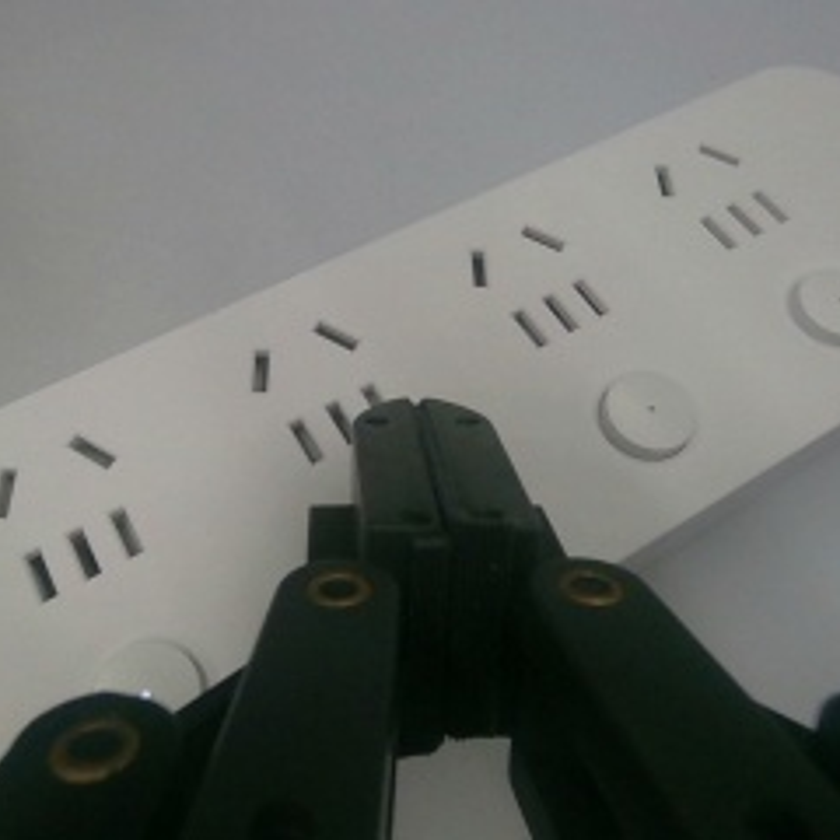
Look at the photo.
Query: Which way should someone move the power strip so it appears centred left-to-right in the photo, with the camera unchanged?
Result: Left
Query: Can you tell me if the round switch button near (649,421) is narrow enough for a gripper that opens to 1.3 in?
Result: Yes
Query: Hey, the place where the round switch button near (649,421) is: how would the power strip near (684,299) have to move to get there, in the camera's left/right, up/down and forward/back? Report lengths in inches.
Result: Left: 0.4 in / down: 0.8 in / back: 0.5 in
